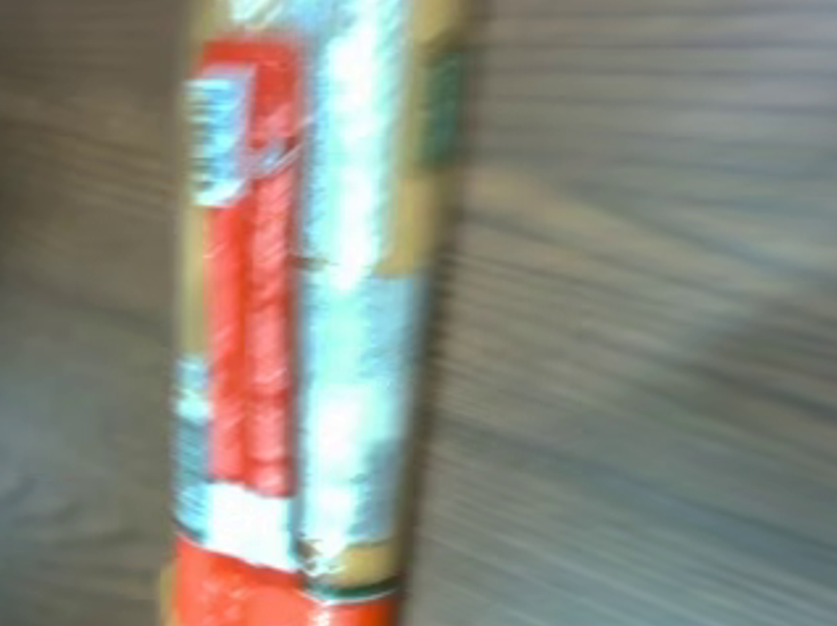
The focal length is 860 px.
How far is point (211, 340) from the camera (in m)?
0.251
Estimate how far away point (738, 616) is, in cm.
23.1
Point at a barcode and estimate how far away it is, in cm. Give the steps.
Position in the image: (217, 103)
Edge pixels: (219, 69), (219, 206)
Apparent size = 206 - 69 = 137 px
True size: about 3.5 cm
Distance = focal length * true size / apparent size = 860 * 3.5 / 137 = 22.0 cm
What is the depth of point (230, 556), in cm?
27.6
